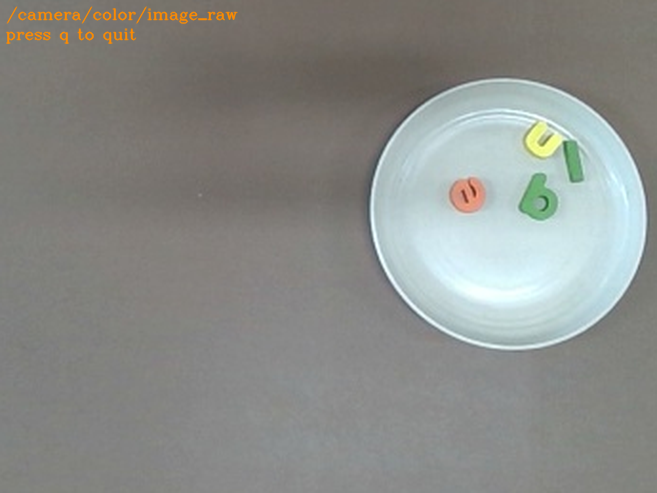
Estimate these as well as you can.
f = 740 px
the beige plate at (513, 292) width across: 19.9 centimeters
